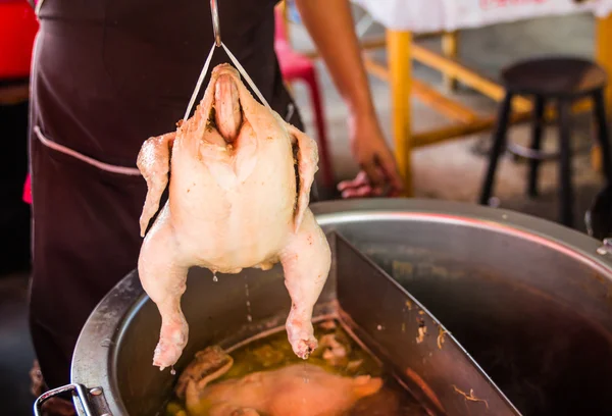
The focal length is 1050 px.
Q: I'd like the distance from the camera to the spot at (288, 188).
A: 1.4 m
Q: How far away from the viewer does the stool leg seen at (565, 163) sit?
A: 2.7 m
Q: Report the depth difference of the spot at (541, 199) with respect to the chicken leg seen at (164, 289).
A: 1.7 m
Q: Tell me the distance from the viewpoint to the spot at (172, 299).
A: 1.5 m
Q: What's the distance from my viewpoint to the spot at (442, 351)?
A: 1.6 m
